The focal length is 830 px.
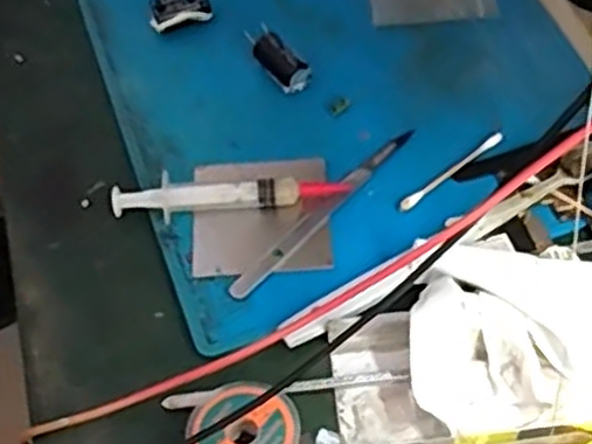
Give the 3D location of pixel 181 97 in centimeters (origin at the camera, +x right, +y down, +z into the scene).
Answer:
(-6.1, -6.7, 46.4)

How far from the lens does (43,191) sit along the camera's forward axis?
42.8 cm

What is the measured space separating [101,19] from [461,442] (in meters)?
0.33

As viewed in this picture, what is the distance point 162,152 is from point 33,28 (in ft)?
0.41

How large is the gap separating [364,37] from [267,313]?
0.611ft

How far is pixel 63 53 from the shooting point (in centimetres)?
48.5

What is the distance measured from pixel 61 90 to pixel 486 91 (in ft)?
0.76

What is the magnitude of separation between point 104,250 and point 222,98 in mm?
106

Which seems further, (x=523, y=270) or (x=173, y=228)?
(x=173, y=228)

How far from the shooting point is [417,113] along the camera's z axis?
447 millimetres

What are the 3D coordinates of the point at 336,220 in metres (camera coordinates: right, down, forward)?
(0.021, 0.000, 0.413)

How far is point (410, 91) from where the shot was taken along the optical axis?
18.00 inches

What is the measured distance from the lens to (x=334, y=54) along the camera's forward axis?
1.557 feet

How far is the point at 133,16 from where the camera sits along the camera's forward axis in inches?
19.70

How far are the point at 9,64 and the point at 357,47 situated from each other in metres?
0.19

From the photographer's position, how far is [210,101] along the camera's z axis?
18.06 inches

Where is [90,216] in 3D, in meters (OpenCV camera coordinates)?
(-0.102, -0.002, 0.425)

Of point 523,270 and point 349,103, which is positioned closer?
point 523,270

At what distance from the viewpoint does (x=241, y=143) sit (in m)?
0.44

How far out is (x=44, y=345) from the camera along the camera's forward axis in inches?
15.05
